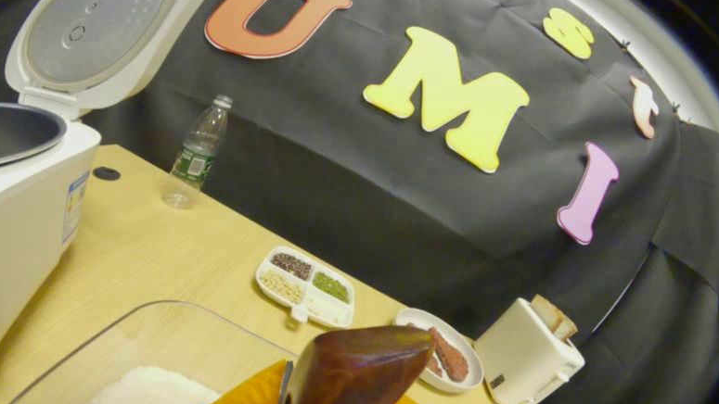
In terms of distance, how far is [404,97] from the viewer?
63.9cm

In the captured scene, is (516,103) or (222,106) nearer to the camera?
(222,106)

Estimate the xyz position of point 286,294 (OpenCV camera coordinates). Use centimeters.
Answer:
(-9.7, 14.0, 37.7)

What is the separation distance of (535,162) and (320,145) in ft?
1.795

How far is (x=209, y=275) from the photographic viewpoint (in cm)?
34.0

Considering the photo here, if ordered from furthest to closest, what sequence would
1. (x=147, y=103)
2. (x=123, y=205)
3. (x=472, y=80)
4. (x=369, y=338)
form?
(x=472, y=80), (x=147, y=103), (x=123, y=205), (x=369, y=338)

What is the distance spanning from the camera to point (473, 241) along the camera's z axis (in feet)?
2.273

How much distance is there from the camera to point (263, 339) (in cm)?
28.1

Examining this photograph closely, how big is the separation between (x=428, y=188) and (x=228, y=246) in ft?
1.451

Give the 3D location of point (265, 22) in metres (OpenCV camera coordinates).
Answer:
(-0.182, -0.473, 0.540)

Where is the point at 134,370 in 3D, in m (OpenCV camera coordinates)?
(-0.179, 0.149, 0.155)

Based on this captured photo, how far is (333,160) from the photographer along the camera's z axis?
2.074 feet

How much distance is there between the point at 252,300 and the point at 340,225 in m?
0.340

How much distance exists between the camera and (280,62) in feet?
1.871

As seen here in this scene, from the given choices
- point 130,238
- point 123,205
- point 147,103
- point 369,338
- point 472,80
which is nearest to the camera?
point 369,338

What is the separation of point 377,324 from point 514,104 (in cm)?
68.7

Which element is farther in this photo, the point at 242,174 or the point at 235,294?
the point at 242,174

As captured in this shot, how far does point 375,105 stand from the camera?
63.0 centimetres

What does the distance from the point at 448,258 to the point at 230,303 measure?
0.530 m

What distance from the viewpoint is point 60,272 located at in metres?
0.183

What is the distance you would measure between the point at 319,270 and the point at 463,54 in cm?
67.9

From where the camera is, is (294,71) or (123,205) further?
(294,71)

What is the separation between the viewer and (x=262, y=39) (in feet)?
1.792
